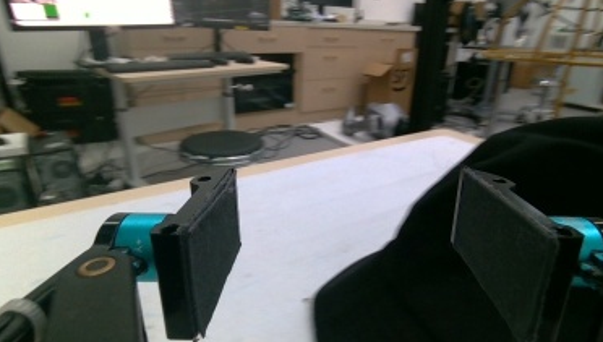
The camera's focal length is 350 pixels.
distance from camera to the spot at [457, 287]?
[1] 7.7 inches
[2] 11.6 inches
[1]
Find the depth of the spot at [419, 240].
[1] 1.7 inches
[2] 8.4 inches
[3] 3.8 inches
[2]
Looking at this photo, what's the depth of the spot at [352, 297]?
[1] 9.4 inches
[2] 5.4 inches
[1]
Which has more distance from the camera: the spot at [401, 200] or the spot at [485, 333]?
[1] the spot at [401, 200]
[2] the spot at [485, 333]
[1]
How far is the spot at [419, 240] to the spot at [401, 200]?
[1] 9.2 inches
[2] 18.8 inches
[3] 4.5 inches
[1]
